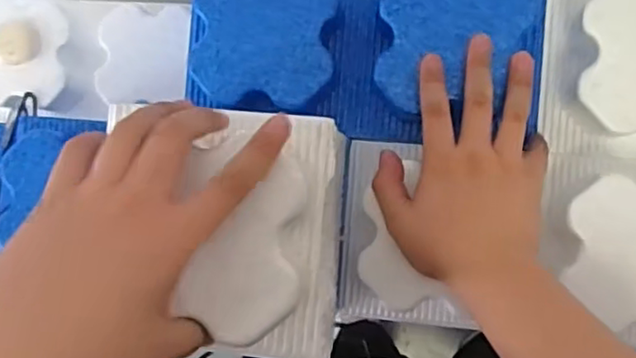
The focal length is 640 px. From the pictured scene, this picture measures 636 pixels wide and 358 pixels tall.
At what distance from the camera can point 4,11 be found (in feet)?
2.296

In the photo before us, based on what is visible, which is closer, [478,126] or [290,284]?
[290,284]

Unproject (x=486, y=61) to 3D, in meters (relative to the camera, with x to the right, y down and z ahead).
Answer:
(0.125, -0.087, 0.489)

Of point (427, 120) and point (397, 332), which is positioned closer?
point (427, 120)

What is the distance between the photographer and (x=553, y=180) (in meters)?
0.553

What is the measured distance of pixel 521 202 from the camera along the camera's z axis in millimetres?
464

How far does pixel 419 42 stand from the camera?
0.504m

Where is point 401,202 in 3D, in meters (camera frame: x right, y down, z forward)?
(0.062, 0.017, 0.484)

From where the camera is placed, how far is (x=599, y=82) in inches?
19.48

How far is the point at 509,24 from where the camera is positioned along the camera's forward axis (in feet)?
1.635

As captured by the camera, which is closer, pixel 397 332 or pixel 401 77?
pixel 401 77

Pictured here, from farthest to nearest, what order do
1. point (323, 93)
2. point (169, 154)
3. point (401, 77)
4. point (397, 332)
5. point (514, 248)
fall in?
point (397, 332), point (323, 93), point (401, 77), point (514, 248), point (169, 154)

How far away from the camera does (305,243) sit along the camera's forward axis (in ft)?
1.305

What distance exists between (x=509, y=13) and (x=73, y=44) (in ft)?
1.520

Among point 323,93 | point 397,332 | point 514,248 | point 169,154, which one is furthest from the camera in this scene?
point 397,332

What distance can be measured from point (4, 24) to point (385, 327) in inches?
39.42

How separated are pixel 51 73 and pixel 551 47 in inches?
20.09

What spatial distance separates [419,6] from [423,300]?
0.748 feet

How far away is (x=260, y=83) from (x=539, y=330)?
0.271 meters

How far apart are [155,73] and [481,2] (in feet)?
1.186

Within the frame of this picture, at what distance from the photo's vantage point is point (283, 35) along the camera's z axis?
51.6 cm

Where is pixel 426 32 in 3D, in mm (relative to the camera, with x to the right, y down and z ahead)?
(83, -113, 503)

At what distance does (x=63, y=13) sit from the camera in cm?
70.8
